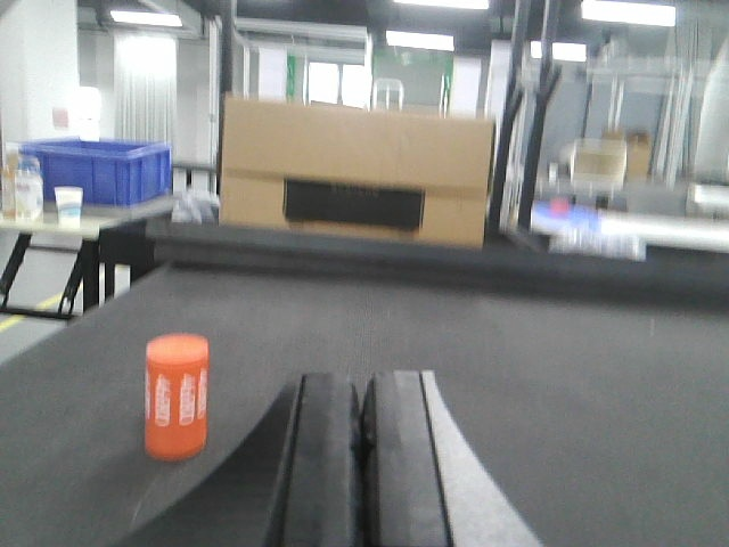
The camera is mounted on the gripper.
the depth at the surface at (404, 505)? [m] Round it. Answer in JSON.
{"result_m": 0.07}
The surface at (270, 114) or the surface at (337, 490): which one is nearer the camera? Answer in JSON.
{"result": "surface at (337, 490)"}
The surface at (362, 350) or the surface at (125, 456): which one is farther away from the camera? Answer in JSON.
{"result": "surface at (362, 350)"}
How long would a straight line from the surface at (404, 505) to the surface at (362, 350) be? [m] Round it. Answer in JSON.
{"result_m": 0.57}
Does the surface at (308, 483) appear closer to the camera than the surface at (212, 254) in this picture? Answer in JSON.
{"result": true}
Now find how far the surface at (308, 483) is from the surface at (270, 114). [m] Round it. Answer in JSON.
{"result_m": 0.88}
